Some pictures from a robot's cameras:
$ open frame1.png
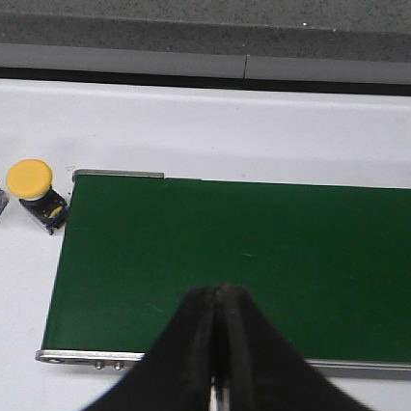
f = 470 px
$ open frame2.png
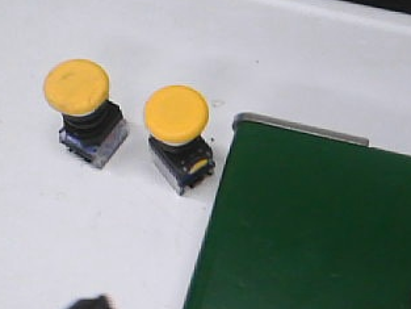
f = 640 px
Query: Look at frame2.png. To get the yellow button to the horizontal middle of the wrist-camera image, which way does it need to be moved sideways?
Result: right
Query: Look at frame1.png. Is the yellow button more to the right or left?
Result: left
